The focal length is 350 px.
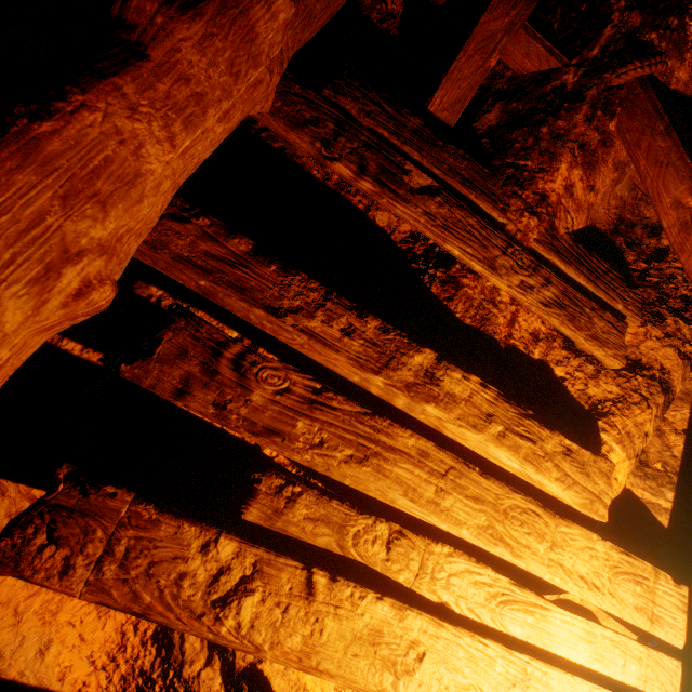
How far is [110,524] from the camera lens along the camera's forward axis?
857 millimetres

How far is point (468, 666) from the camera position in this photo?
3.56 ft

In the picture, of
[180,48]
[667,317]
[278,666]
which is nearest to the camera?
[180,48]

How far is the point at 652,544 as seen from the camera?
1771 mm

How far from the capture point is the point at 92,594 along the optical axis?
2.68ft

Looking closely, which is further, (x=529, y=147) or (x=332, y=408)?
(x=529, y=147)

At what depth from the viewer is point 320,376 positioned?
1457mm

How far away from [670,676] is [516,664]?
787 millimetres

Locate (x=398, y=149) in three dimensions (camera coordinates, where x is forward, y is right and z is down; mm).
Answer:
(1488, 226, -844)

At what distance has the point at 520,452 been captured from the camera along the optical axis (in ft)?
4.33

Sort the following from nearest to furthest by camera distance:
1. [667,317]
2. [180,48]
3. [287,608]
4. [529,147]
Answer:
[180,48], [287,608], [529,147], [667,317]

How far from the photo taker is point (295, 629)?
94 centimetres

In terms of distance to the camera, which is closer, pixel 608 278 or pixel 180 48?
pixel 180 48

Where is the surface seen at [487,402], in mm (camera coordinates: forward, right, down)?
(1319, 538, 216)

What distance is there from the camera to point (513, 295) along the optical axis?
5.06ft

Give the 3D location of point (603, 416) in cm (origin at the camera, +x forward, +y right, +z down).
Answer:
(164, 122, 34)

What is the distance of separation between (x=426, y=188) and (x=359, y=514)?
129 centimetres

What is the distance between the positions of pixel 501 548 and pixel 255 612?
84cm

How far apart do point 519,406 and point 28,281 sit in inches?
60.4

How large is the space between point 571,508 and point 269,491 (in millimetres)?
1373

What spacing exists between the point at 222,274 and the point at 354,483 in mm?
779

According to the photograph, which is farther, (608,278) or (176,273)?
(608,278)

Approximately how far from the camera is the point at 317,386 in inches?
44.1
